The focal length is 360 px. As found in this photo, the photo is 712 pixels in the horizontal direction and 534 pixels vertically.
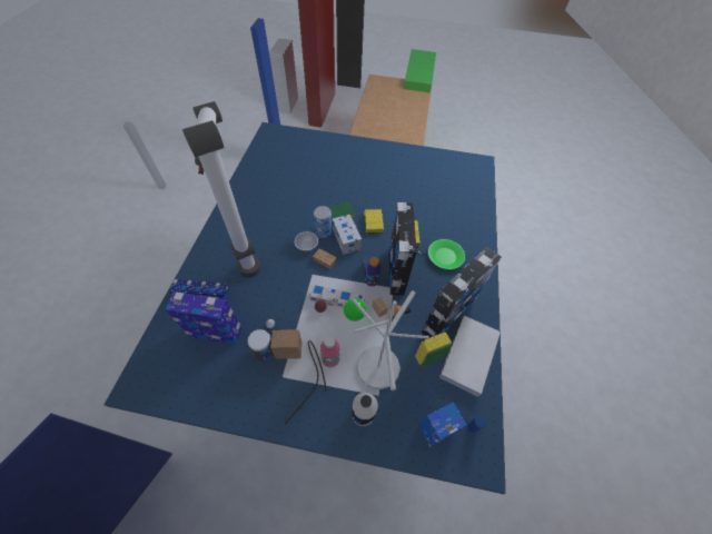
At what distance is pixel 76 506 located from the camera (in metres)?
1.26

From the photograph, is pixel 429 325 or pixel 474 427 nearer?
pixel 474 427

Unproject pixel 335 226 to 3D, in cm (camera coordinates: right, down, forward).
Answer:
(-8.0, -15.7, 139.8)

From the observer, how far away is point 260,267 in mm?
1348

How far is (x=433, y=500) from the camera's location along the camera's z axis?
164.4cm

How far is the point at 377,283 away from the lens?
1.32 metres

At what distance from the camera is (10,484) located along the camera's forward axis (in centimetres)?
97.7

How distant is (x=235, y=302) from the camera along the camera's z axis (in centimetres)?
127.3

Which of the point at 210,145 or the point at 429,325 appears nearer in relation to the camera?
the point at 210,145

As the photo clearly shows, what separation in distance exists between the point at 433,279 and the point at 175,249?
1800 mm

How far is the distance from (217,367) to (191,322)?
174 mm

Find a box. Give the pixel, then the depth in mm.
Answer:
(442, 424), 947 mm

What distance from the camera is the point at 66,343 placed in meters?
2.00

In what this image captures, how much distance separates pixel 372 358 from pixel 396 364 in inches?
3.13

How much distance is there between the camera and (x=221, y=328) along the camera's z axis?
1.09 m

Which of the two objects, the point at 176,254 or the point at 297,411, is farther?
the point at 176,254

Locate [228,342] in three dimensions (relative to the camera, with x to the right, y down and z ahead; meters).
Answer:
(-0.415, 0.245, 1.179)

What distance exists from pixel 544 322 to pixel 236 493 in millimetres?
1883

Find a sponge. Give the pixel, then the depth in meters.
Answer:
[433,349], 0.898 meters
